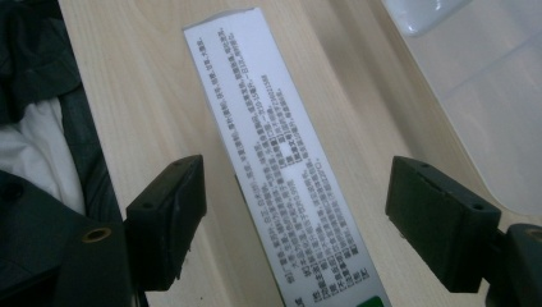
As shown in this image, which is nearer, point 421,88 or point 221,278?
point 221,278

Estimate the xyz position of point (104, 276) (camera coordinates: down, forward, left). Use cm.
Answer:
(2.4, 5.3, 3.2)

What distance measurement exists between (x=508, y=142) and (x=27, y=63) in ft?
1.34

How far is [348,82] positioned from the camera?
18.6 cm

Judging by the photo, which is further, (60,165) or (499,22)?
(60,165)

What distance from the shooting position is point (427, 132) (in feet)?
0.59

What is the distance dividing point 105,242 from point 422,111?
19.0 cm

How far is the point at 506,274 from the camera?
60mm

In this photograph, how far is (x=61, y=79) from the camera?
26.9 cm

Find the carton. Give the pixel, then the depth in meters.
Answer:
(281,154), 0.081 meters

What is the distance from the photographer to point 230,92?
8.4 centimetres

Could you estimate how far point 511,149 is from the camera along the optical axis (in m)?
0.18

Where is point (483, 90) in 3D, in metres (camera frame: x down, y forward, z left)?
(-0.043, 0.188, -0.145)

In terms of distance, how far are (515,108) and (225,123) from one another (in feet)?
0.68

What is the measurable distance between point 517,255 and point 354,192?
114mm

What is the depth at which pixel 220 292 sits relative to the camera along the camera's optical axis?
159mm

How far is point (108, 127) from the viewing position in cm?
17.6

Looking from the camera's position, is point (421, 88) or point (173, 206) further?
point (421, 88)
